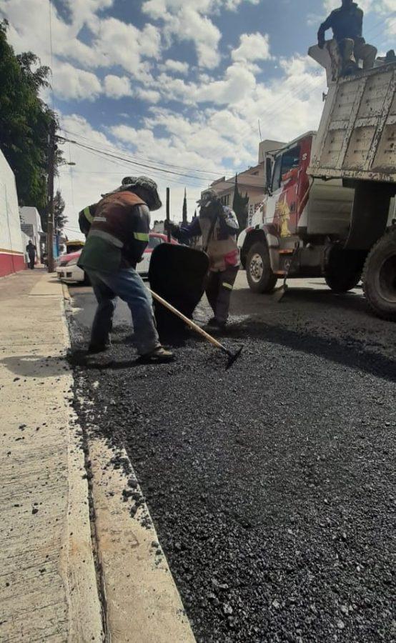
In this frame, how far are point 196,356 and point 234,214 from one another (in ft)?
6.92

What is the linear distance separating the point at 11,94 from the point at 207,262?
26.1 meters

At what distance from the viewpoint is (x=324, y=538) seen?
3.93 feet

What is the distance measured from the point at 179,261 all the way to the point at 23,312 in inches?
111

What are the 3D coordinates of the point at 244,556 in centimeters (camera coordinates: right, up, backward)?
(15, -76, -113)

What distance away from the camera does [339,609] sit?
0.97m

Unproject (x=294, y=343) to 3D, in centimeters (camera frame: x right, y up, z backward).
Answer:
(101, -23, -365)

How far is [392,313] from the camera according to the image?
4457mm

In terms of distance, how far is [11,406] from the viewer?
204cm

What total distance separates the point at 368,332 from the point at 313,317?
0.91m

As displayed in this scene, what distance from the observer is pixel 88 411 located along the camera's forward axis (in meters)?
2.05

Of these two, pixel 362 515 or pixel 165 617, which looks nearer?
pixel 165 617

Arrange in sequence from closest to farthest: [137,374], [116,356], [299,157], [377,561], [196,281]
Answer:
[377,561] < [137,374] < [116,356] < [196,281] < [299,157]

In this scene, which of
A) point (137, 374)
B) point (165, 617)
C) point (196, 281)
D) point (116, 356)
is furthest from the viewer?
point (196, 281)

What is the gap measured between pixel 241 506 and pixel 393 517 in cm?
56

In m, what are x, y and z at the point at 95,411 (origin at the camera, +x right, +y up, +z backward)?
(-0.61, -0.53, -2.07)

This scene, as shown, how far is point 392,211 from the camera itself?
4492mm

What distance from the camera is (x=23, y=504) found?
1299 millimetres

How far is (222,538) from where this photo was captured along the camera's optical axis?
47.1 inches

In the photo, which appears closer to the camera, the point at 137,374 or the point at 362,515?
the point at 362,515

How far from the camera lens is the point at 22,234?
1958 cm

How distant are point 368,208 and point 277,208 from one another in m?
1.98

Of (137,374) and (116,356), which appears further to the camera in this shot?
(116,356)
